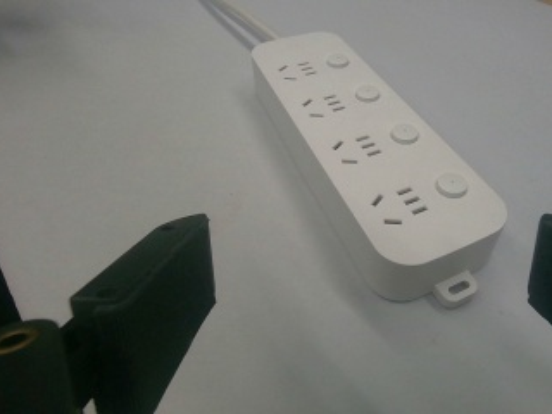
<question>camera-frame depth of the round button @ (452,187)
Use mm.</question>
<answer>~174 millimeters.</answer>
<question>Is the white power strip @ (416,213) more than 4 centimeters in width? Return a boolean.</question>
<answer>True</answer>
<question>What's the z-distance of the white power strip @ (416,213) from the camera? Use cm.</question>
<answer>~16.6 centimeters.</answer>
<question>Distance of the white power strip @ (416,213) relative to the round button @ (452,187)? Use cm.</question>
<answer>~2.3 centimeters.</answer>
